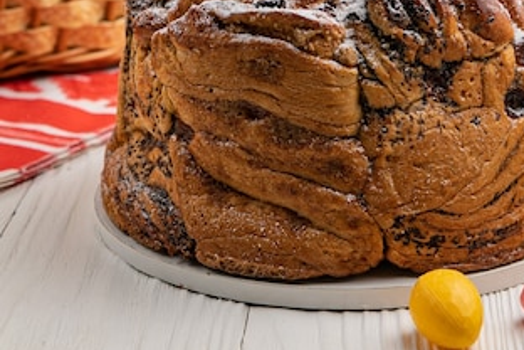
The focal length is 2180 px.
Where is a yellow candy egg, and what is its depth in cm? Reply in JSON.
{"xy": [447, 308], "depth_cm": 70.9}
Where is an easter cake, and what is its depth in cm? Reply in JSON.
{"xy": [353, 76], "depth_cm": 74.2}
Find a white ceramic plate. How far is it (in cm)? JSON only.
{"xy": [324, 290], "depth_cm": 74.3}
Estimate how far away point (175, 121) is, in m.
0.770
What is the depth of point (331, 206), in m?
0.743
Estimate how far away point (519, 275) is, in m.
0.758
